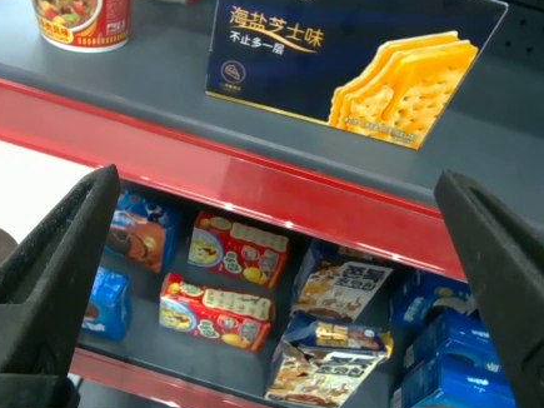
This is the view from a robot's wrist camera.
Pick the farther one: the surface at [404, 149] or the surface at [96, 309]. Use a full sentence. For the surface at [404, 149] versus the surface at [96, 309], the deeper object is the surface at [96, 309].
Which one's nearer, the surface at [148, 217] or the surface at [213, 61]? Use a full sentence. The nearer to the camera, of the surface at [148, 217] and the surface at [213, 61], is the surface at [213, 61].
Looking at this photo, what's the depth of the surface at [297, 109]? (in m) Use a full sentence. Looking through the camera, the surface at [297, 109] is about 0.27 m away.
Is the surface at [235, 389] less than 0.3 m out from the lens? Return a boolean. False
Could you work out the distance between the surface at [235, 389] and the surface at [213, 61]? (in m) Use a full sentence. The estimated distance from the surface at [213, 61] to the surface at [235, 389] is 0.41 m.
